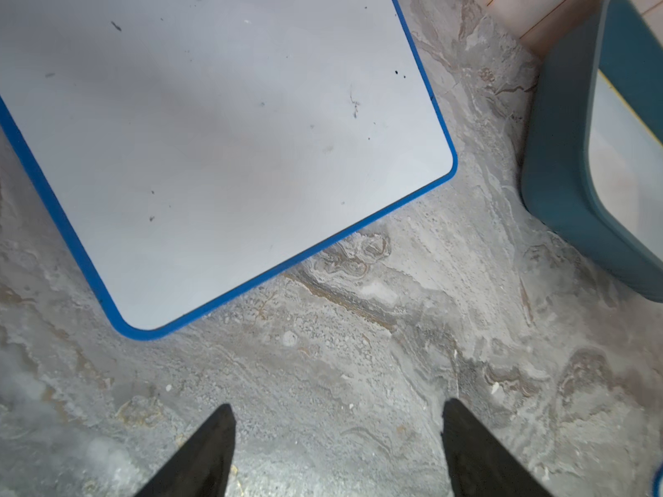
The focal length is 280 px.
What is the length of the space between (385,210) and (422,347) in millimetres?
117

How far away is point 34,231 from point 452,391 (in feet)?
1.02

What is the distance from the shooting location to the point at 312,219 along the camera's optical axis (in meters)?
0.21

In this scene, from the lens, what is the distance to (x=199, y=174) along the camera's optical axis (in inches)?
7.22

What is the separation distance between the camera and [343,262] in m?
0.22

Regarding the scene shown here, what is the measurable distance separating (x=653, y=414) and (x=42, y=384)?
67.5 centimetres

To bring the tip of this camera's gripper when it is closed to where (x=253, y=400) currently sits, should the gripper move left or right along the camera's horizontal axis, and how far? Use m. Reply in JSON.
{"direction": "left", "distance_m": 0.054}

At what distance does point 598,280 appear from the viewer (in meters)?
0.35

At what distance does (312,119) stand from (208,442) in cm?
20.2

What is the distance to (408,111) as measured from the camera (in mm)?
254

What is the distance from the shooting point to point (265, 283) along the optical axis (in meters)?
0.19

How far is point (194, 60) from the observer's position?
0.619 feet

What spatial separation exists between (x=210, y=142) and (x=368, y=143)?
4.77 inches

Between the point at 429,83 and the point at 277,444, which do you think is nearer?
the point at 277,444

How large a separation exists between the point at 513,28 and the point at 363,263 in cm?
35.0

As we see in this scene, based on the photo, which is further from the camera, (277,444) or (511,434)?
(511,434)

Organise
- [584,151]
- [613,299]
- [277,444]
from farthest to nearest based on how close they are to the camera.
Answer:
[613,299]
[584,151]
[277,444]

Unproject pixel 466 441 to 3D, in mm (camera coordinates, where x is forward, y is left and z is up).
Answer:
(74, -37, -50)

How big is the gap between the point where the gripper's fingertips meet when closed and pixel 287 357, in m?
0.11

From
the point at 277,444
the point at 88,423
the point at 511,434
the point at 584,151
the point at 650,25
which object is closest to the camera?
the point at 88,423

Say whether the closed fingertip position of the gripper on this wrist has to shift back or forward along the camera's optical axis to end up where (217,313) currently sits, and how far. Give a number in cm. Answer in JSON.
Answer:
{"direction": "forward", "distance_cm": 8.7}

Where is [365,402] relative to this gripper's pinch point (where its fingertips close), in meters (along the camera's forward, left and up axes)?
(0.120, -0.024, -0.060)

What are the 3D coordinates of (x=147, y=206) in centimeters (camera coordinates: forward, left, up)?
(17.1, 11.0, 2.4)

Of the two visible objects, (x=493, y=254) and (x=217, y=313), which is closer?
(x=217, y=313)

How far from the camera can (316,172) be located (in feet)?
0.70

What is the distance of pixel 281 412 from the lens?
19.0 cm

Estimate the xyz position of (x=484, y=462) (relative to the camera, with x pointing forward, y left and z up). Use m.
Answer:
(0.065, -0.037, -0.049)
